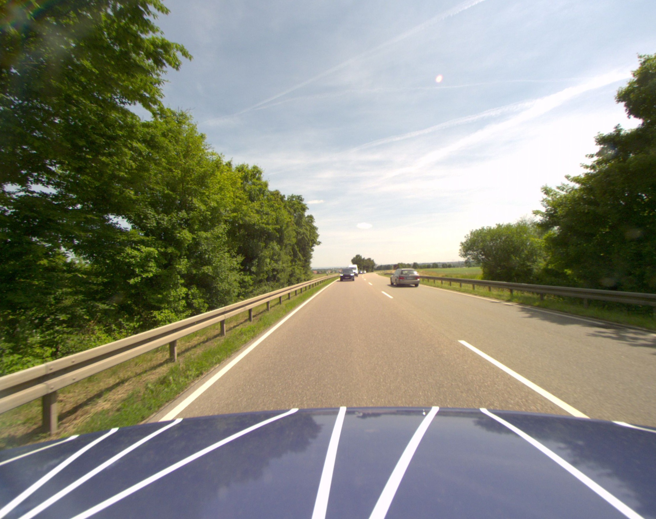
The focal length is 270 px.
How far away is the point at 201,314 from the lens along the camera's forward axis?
10.0 m

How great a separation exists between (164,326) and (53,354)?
242cm

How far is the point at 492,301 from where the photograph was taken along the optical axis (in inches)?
465

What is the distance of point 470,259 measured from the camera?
3498 cm

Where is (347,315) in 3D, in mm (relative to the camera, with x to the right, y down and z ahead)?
(720, 2008, 9630)

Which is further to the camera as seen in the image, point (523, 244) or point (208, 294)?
point (523, 244)

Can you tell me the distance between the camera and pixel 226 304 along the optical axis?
11.4 metres

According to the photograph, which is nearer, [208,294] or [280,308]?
[208,294]

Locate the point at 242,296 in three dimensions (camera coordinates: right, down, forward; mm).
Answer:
(-4439, 1943, 14495)

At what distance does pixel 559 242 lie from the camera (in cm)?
1169

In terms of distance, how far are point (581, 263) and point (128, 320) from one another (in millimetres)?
17935

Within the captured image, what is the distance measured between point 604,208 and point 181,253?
14846mm

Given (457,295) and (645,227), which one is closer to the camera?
(645,227)

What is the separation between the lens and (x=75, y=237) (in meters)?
6.44

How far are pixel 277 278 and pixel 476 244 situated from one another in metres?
25.5

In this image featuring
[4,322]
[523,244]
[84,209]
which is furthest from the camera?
[523,244]

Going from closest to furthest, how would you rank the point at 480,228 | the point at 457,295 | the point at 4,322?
the point at 4,322, the point at 457,295, the point at 480,228

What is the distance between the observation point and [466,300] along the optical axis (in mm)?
12807

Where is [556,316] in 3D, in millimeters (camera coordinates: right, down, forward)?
(7147, 1790, 8065)

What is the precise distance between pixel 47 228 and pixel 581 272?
16.7 m

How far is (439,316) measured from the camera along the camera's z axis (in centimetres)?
874

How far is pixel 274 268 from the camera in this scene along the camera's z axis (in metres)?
18.0

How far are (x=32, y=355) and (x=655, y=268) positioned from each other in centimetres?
1683
